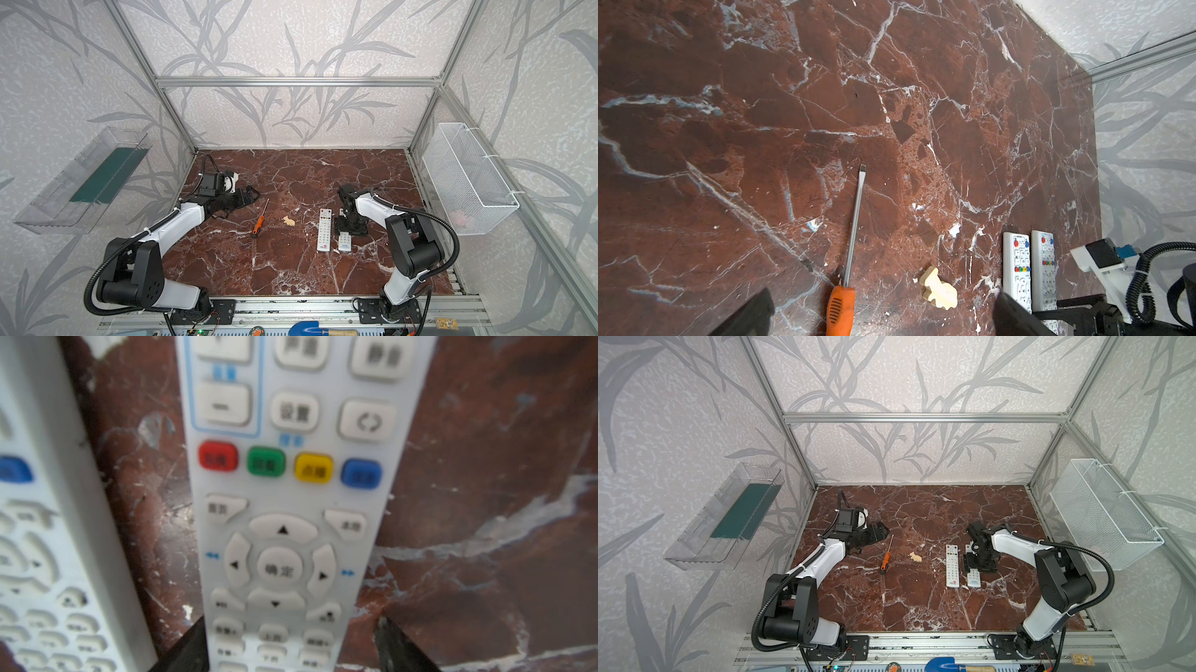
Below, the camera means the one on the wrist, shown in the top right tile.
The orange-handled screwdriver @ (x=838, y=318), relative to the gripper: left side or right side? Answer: That's left.
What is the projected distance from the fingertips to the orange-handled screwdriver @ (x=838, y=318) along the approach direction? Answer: 5 centimeters in the pointing direction.
